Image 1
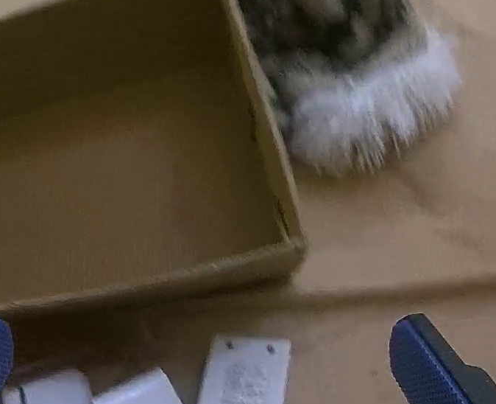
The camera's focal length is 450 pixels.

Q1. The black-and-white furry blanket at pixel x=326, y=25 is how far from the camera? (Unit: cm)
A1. 34 cm

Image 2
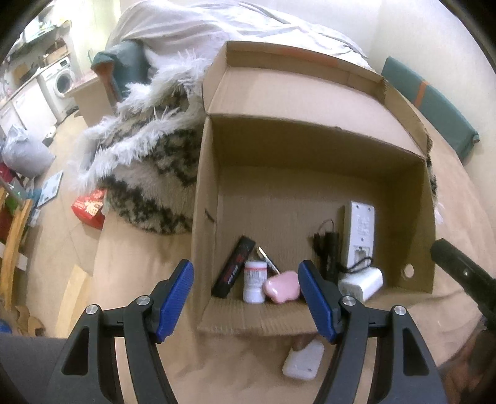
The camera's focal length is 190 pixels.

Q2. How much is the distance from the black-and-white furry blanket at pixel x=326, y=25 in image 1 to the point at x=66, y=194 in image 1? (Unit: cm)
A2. 24 cm

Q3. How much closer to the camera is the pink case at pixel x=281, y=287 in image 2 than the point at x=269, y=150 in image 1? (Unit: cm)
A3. 3 cm

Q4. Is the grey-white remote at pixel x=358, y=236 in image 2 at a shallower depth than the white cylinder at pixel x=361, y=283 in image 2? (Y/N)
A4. N

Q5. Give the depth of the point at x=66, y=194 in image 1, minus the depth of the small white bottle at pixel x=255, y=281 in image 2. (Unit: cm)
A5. 11 cm

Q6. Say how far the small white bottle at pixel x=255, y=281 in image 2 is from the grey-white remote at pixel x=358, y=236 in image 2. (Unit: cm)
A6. 15 cm

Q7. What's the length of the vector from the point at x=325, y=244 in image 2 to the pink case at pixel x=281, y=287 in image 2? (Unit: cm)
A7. 8 cm

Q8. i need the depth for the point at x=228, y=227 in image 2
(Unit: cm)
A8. 24 cm

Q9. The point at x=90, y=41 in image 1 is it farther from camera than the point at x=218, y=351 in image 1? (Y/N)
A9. Y

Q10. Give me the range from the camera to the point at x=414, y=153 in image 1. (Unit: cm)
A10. 32 cm

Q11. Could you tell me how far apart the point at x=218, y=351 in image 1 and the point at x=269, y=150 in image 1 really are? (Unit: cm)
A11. 11 cm

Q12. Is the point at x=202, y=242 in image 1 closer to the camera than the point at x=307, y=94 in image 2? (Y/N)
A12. N

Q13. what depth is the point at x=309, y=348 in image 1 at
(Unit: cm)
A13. 25 cm

